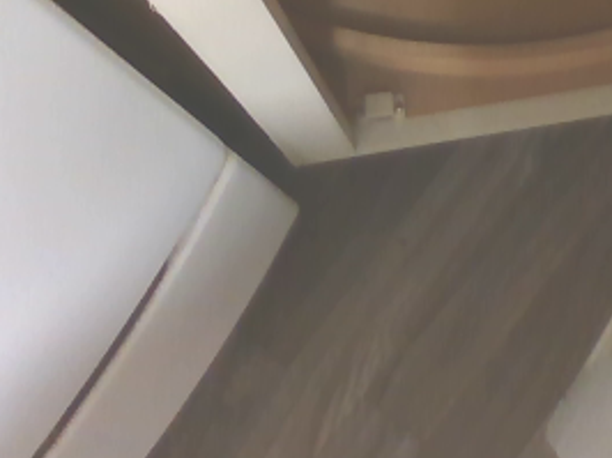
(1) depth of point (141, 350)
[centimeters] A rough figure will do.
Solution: Approximately 90 cm
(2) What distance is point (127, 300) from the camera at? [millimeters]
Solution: Approximately 838 mm
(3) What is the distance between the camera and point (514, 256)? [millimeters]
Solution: Approximately 1136 mm
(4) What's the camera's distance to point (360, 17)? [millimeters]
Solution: Approximately 1039 mm
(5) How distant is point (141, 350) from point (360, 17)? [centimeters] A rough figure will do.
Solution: Approximately 31 cm
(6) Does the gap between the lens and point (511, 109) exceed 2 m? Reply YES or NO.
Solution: NO
